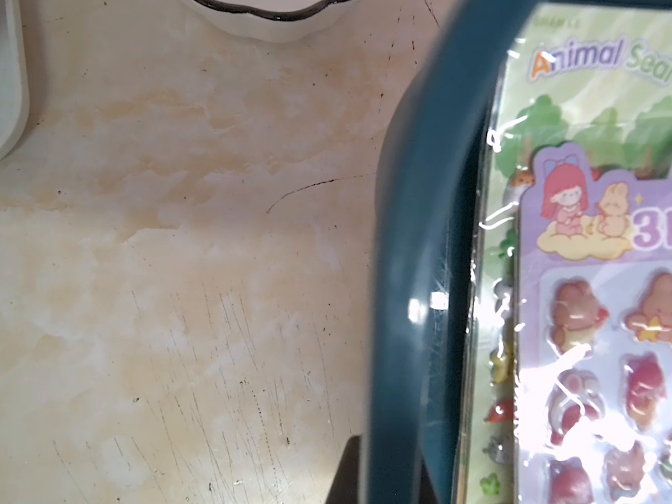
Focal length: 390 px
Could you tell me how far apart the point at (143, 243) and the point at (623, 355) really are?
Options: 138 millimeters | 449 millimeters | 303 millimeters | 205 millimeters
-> 205 millimeters
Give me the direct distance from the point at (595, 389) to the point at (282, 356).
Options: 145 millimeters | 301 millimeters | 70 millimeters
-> 145 millimeters
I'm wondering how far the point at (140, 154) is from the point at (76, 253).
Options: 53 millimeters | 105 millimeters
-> 53 millimeters
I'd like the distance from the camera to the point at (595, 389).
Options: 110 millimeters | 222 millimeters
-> 110 millimeters
